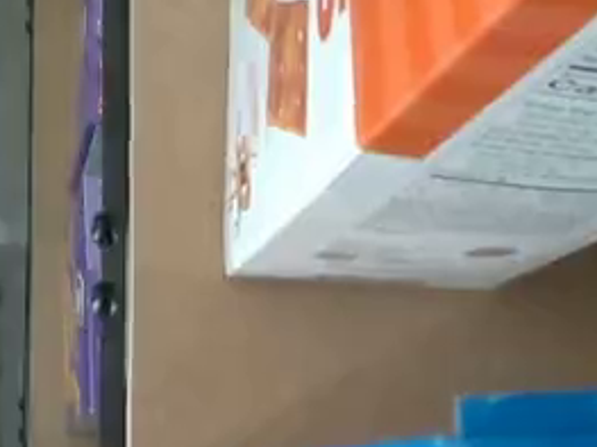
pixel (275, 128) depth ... 29 centimeters.
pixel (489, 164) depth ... 23 centimeters.
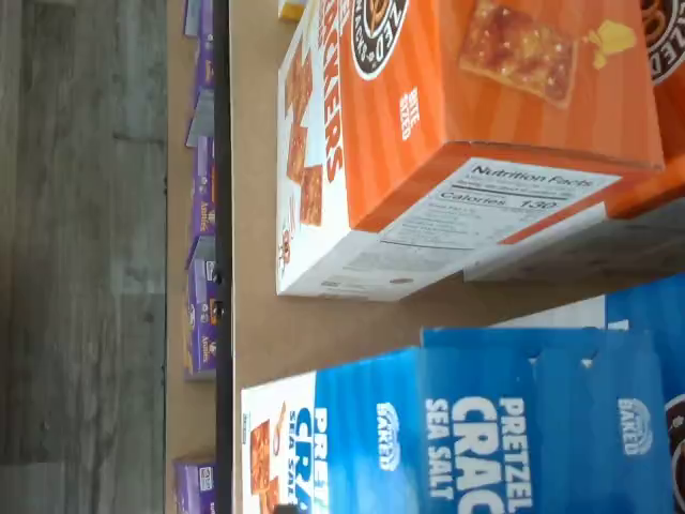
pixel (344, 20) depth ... 25 centimeters.
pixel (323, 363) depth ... 36 centimeters.
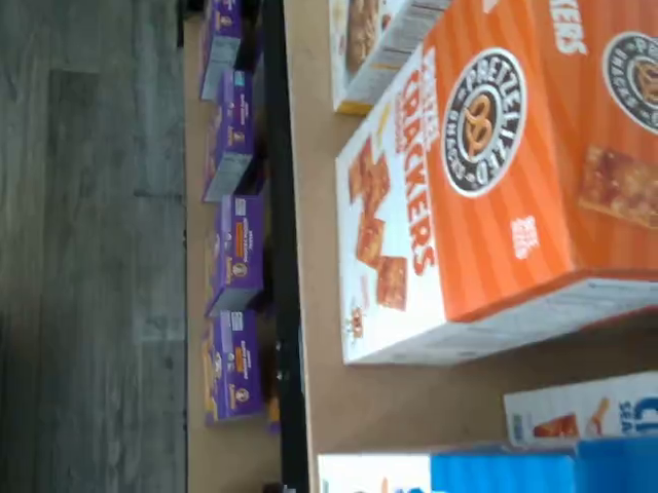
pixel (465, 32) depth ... 26 centimeters.
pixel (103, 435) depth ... 98 centimeters.
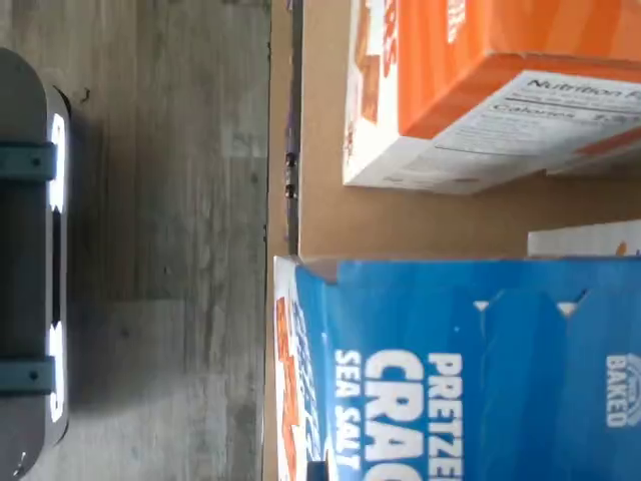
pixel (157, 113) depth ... 103 centimeters.
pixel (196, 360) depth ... 103 centimeters.
